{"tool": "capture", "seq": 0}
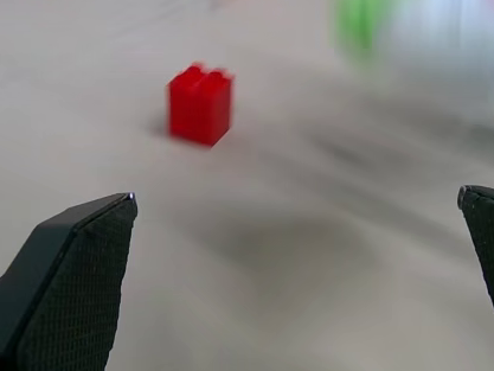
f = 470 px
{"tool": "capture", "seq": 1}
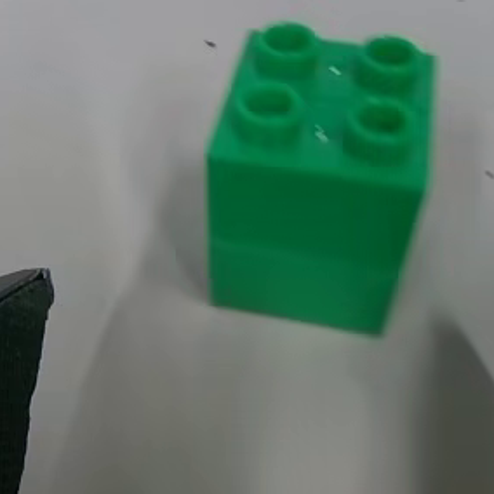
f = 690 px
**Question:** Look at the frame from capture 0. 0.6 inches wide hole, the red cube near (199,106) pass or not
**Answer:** No.

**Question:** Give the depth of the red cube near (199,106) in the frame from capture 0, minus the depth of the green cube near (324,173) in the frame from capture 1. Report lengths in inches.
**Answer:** 6.9 inches.

